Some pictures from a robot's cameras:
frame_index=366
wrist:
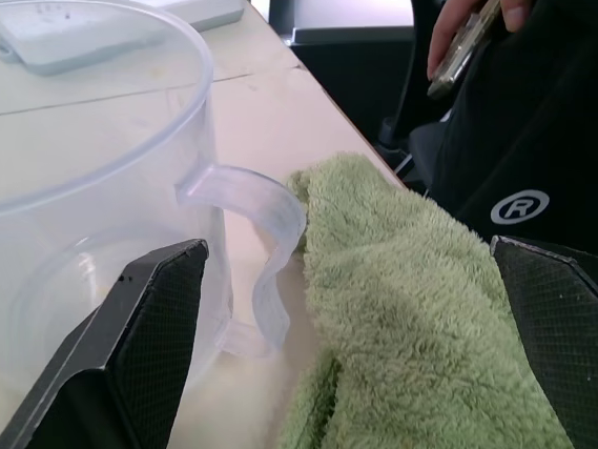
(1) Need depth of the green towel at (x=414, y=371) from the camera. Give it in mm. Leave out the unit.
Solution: 120
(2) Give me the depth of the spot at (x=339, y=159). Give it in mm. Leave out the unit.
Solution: 190
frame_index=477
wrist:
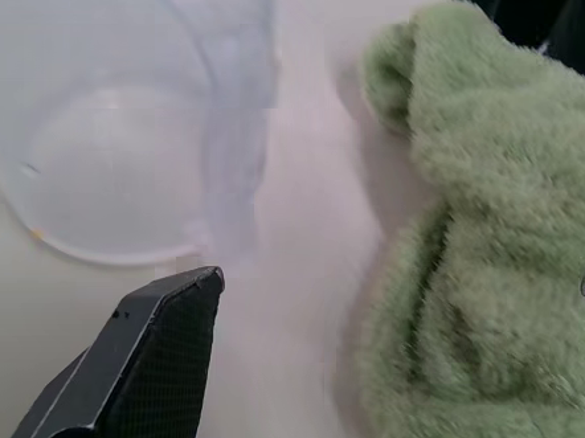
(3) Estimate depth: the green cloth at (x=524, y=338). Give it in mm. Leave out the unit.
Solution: 122
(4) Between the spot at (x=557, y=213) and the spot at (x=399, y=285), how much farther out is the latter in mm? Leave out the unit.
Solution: 23
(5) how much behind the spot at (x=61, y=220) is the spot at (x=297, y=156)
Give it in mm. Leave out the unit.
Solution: 34
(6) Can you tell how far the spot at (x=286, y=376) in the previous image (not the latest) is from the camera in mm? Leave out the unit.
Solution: 164
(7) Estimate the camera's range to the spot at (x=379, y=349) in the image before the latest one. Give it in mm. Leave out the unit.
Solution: 127
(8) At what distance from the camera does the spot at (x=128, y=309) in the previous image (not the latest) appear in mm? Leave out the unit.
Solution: 64
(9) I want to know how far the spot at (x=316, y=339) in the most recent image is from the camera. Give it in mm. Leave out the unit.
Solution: 158
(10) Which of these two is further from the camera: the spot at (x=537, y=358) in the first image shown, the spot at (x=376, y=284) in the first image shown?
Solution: spot at (x=376, y=284) in the first image shown
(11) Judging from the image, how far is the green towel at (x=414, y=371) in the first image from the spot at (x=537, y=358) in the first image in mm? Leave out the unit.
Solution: 44
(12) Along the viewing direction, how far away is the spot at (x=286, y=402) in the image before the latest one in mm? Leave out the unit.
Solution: 158
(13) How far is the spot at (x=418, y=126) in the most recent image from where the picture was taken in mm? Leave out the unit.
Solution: 174
